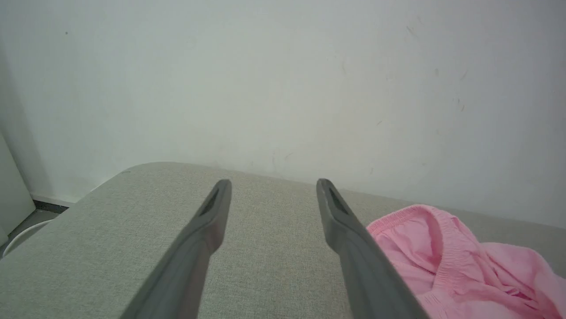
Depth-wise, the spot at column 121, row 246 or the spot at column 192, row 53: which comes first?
The spot at column 121, row 246

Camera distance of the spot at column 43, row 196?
About 72.1 centimetres

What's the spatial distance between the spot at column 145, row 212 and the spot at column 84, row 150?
About 50.6 centimetres

